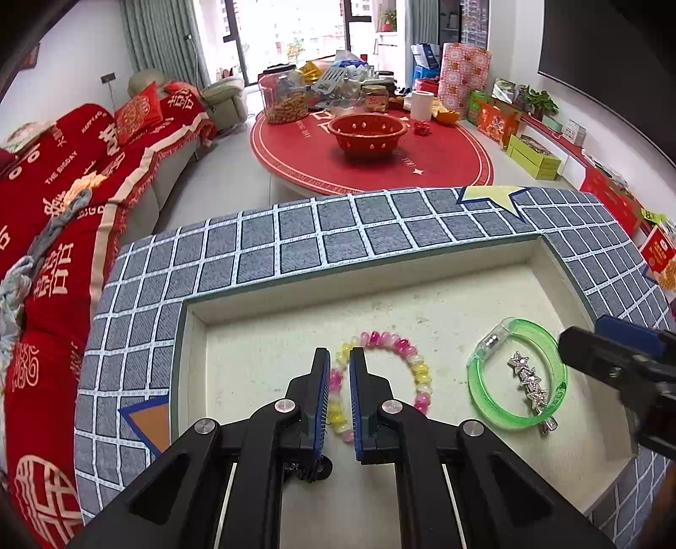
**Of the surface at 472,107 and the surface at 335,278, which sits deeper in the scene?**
surface at 472,107

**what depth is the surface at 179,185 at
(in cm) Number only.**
142.6

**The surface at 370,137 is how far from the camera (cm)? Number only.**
45.9

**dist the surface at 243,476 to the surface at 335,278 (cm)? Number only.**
13.3

